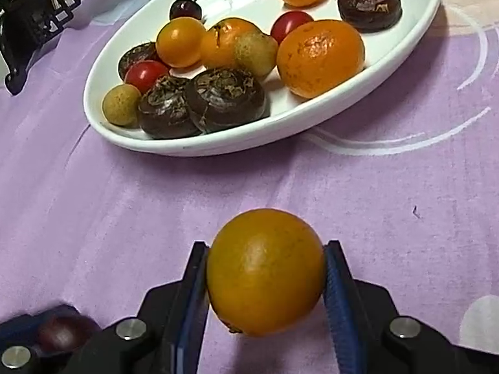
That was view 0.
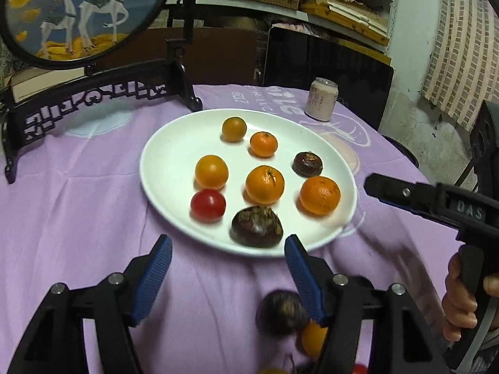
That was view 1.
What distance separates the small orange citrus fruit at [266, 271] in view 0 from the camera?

About 9.8 cm from the camera.

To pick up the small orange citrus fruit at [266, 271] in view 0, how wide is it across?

My estimate is 3.3 cm.

